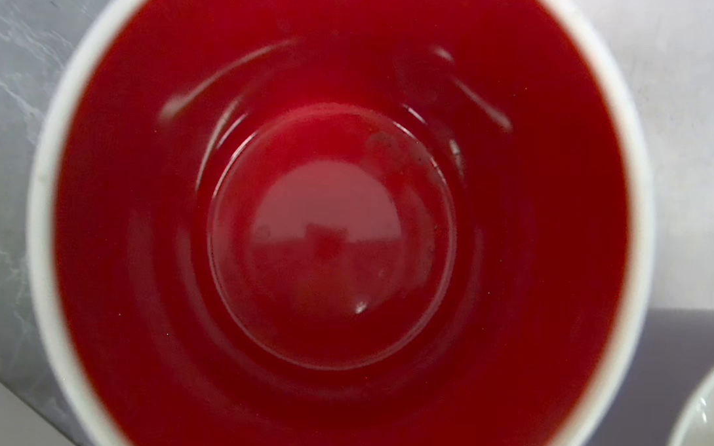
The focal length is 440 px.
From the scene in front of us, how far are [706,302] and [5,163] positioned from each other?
0.305 metres

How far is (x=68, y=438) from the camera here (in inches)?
6.95

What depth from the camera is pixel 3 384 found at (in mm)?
177

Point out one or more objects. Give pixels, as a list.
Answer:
- red-inside mug (334, 221)

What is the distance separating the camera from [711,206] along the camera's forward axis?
196mm

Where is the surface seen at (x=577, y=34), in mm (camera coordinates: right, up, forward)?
(30, 24, 63)

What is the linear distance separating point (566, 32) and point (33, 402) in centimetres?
22.1

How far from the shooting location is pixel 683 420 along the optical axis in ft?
0.327

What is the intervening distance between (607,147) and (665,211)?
0.162 m

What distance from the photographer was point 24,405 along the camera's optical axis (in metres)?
0.172

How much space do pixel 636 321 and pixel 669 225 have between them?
166mm

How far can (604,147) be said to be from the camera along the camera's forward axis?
2.57 inches

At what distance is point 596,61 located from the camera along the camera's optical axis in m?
0.062

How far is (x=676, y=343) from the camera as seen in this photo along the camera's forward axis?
0.122 meters

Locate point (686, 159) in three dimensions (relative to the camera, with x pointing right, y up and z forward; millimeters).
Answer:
(141, 26, 198)
